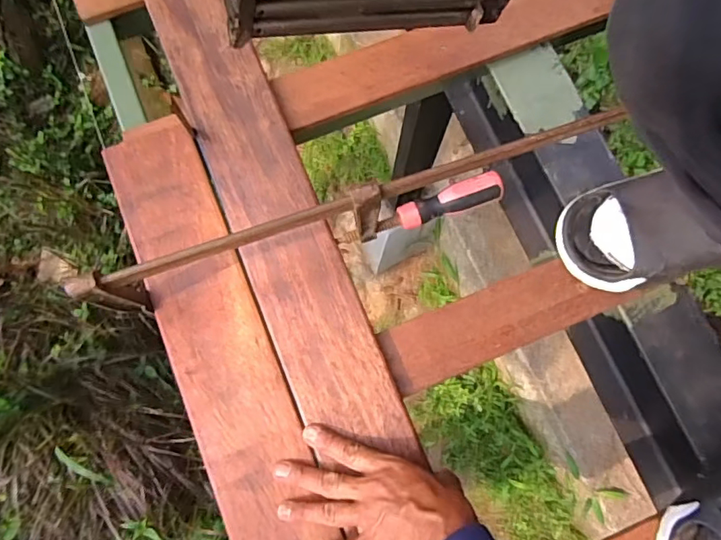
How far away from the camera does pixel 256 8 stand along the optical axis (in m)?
0.33

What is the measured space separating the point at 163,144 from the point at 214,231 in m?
0.11

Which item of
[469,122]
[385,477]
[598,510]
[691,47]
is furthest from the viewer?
[598,510]

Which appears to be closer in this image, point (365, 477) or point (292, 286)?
point (365, 477)

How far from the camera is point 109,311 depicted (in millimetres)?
2507

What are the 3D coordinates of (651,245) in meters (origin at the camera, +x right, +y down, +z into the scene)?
(0.266, -0.023, 0.474)

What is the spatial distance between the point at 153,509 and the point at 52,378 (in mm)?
669

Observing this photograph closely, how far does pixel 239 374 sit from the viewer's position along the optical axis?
461 mm

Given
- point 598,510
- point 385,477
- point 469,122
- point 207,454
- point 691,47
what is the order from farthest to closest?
point 598,510, point 469,122, point 207,454, point 385,477, point 691,47

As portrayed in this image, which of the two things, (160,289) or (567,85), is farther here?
(567,85)

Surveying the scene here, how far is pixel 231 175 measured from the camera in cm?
50.2

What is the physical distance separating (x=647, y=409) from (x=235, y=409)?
49.6 cm

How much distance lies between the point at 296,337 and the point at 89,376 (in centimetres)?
201.3

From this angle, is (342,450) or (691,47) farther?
(342,450)

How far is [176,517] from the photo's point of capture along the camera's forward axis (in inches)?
86.36

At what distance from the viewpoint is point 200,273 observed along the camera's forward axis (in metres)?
0.48

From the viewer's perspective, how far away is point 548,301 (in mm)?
500

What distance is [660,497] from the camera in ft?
2.01

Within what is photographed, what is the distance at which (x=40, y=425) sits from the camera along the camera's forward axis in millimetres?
1936

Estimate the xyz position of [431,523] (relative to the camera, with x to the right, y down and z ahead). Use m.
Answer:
(0.050, 0.178, 0.363)

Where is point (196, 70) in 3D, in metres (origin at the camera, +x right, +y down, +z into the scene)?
(-0.168, -0.204, 0.529)

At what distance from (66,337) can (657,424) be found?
227.1 cm

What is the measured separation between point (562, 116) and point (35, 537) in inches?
94.76
